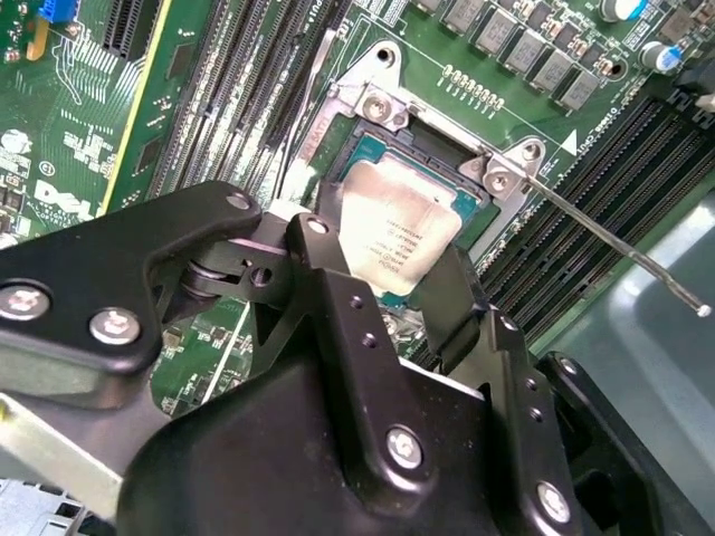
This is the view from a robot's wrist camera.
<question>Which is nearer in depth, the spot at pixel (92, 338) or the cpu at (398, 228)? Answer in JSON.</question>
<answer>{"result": "spot at pixel (92, 338)"}</answer>
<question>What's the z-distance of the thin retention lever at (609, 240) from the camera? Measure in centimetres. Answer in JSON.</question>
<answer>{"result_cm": 10.7}</answer>
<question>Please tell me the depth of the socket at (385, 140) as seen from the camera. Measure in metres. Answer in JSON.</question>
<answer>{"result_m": 0.141}</answer>
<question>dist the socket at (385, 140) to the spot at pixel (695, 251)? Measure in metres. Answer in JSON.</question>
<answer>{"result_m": 0.115}</answer>
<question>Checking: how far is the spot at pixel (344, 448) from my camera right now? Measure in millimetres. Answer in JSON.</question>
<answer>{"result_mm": 65}</answer>
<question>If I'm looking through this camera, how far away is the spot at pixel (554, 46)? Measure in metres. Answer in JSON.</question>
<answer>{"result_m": 0.128}</answer>
